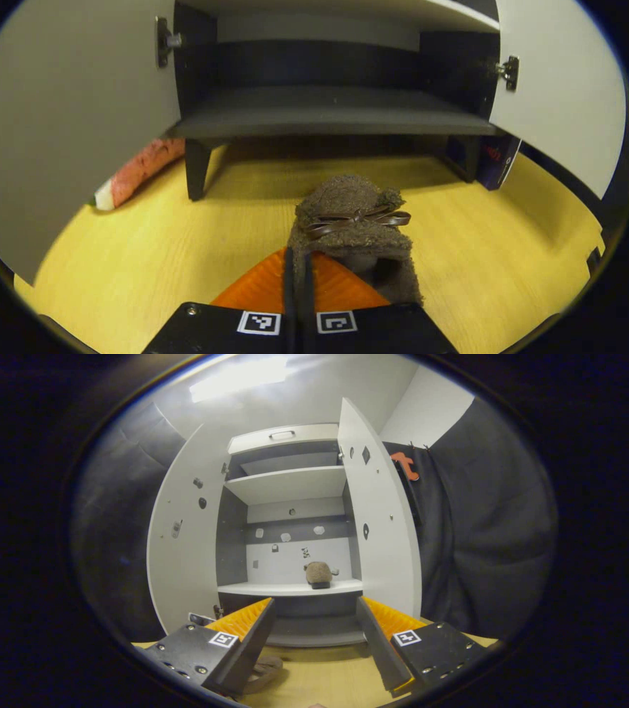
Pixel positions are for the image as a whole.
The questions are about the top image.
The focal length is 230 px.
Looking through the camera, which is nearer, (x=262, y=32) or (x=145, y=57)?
(x=145, y=57)

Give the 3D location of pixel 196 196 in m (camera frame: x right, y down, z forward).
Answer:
(-0.164, 0.034, 0.286)

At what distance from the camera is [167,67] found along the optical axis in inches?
6.23

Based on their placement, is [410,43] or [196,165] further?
[410,43]

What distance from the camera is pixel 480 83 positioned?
0.28 metres

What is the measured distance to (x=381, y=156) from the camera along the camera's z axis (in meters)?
0.42

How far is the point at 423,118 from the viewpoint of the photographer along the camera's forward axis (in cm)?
27.4

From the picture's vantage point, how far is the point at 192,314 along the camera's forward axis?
6.0 centimetres

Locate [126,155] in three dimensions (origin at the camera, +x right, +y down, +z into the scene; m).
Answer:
(-0.130, -0.014, 0.118)

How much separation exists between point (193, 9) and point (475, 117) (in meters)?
0.47

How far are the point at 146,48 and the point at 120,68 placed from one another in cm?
4.2

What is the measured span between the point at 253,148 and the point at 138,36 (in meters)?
0.33

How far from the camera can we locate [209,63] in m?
0.31

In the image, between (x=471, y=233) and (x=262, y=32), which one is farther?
(x=262, y=32)

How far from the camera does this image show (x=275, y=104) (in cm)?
29.0

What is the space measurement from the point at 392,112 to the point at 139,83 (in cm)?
29.2

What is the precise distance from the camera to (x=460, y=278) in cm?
20.2
